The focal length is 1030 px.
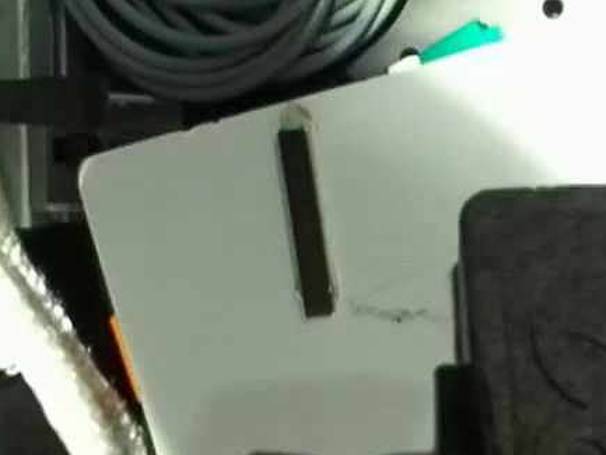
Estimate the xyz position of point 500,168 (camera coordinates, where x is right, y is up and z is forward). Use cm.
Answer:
(5.8, 1.8, 30.1)

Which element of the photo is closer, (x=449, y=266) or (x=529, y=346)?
(x=529, y=346)

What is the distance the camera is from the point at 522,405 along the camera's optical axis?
148 millimetres

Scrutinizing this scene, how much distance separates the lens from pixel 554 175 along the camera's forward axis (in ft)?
0.972

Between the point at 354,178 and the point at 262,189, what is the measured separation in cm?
3.0

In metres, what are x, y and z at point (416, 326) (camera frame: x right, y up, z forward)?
(0.035, -0.031, 0.315)

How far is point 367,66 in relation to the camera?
359 mm

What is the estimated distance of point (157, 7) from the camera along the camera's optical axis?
367 millimetres

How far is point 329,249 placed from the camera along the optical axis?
0.321 meters

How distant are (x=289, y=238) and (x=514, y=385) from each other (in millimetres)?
180

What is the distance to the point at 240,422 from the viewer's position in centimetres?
34.0

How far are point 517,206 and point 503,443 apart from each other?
41 mm

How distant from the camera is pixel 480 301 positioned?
0.158m

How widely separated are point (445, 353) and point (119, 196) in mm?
116

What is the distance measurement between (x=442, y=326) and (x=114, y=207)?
0.113m

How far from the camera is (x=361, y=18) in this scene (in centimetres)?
34.8

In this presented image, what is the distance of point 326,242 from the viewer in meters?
0.321

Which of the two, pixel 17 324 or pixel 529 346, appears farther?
pixel 17 324

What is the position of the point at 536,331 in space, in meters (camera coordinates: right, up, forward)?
(0.036, -0.016, 0.154)
